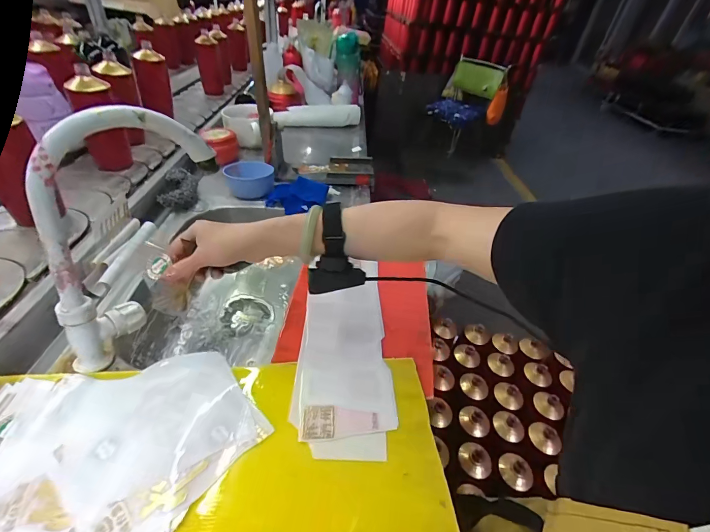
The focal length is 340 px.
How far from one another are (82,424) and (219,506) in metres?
0.178

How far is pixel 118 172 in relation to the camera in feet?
2.533

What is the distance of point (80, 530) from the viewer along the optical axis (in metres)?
0.296

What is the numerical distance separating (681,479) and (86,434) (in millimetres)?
581

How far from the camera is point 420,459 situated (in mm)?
357

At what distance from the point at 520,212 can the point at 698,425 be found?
0.258 meters

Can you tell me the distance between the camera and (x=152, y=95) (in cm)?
100.1

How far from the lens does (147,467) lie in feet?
1.099

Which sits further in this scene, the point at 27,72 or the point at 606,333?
the point at 27,72

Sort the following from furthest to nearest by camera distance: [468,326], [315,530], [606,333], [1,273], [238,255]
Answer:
[468,326] > [1,273] > [238,255] > [606,333] > [315,530]

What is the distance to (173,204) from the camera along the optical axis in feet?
2.254

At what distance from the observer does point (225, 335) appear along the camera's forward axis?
1.847ft

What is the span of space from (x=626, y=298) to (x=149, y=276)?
0.536m

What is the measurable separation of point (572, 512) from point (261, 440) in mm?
283

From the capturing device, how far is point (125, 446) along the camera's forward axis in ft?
1.139

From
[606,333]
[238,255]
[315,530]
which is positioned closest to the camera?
[315,530]

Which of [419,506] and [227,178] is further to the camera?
[227,178]

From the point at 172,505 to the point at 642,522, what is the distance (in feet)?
1.162

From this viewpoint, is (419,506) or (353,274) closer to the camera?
(419,506)

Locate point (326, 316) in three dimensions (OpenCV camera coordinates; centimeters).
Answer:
(-4.0, 7.1, 47.7)

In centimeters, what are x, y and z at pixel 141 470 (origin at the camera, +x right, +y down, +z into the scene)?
(-20.9, 20.1, 33.2)

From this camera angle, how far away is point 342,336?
46.4 cm

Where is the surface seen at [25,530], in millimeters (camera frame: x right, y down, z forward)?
(-285, 229, 293)
